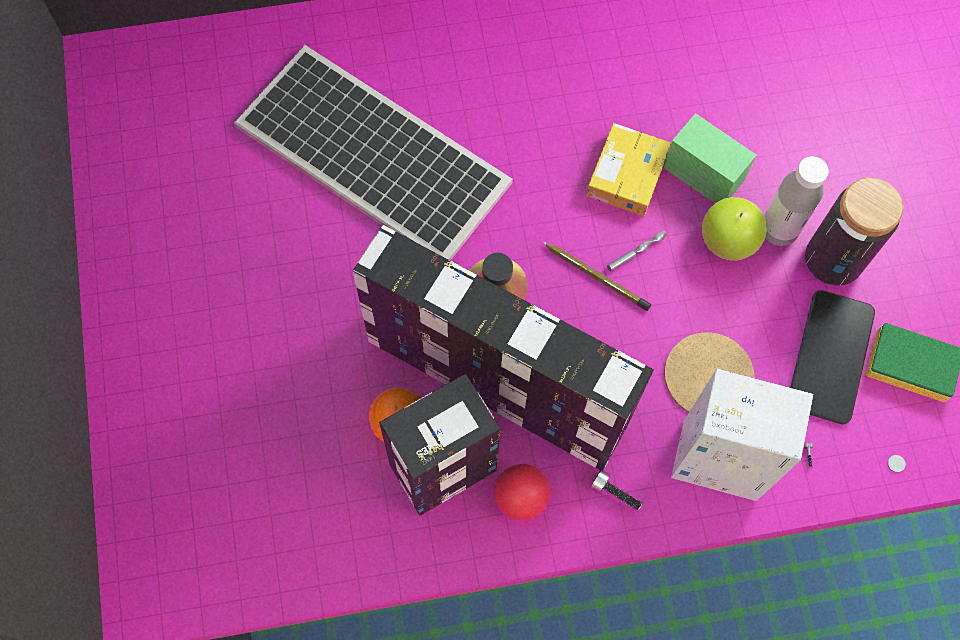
The estimated depth of the ball located at (522, 492) from the camera is 1.19 meters.
In this image, the depth of the box located at (628, 169) is roughly 1.35 meters.
In the real scene, the box located at (628, 169) and the ball located at (522, 492) are separated by 0.40 meters, point to point.
From the viewpoint of this photo, the jar located at (854, 231) is 1.21 meters away.
